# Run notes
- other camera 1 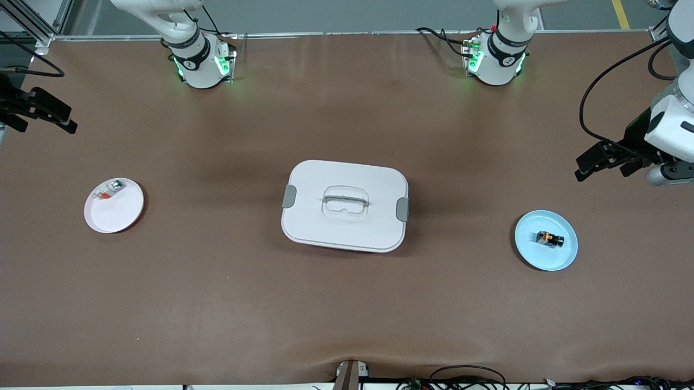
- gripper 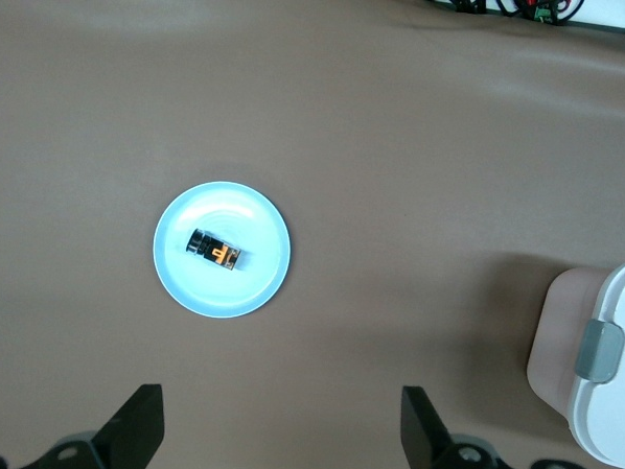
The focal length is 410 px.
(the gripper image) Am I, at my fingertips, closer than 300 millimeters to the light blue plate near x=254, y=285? No.
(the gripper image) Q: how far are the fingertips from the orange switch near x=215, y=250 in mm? 387
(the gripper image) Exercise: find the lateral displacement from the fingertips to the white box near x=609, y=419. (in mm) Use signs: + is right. 336
